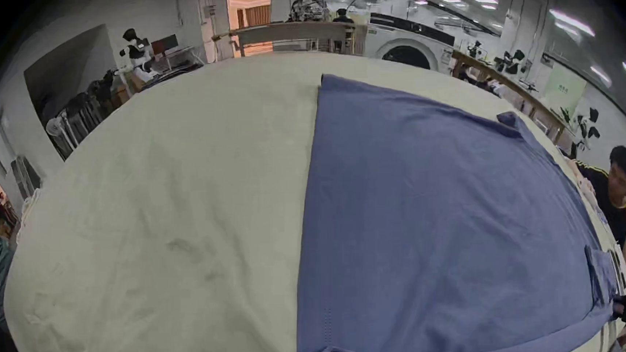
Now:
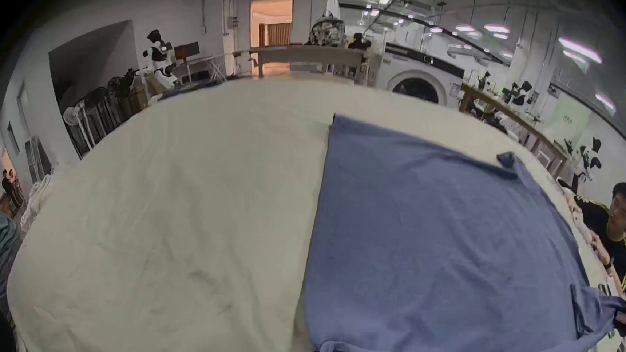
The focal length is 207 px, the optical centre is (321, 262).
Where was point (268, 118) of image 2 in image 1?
[252, 87]
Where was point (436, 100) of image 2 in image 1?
[427, 67]
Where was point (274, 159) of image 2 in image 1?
[261, 123]
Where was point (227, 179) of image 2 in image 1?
[212, 147]
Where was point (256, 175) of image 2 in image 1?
[243, 140]
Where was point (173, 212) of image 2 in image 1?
[157, 189]
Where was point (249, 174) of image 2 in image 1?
[235, 140]
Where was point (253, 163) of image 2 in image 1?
[239, 129]
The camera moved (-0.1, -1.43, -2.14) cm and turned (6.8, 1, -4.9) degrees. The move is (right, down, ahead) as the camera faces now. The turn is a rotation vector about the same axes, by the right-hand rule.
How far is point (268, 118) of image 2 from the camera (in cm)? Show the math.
In image 1: (252, 87)
Lens distortion: too large to triangulate
Depth by eye ~ 34.2 cm
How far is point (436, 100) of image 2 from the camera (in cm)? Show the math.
In image 1: (427, 67)
Lens distortion: too large to triangulate
Depth by eye ~ 100.9 cm
